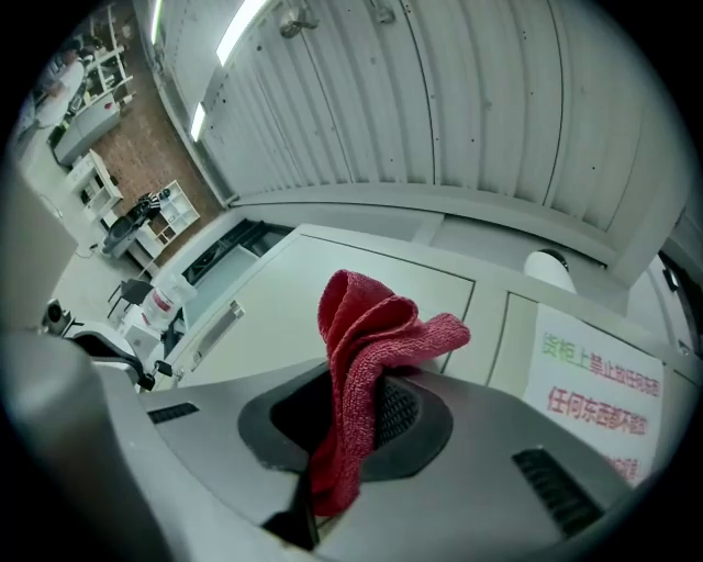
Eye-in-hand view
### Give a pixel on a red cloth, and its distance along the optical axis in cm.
x=369, y=352, 7.4 cm

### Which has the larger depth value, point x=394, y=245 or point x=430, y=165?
Point x=430, y=165.

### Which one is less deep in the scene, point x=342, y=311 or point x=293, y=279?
Point x=342, y=311.

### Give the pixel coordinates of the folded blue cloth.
No folded blue cloth visible.

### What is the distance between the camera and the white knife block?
Not in frame.

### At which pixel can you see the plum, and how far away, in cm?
Plum not visible.

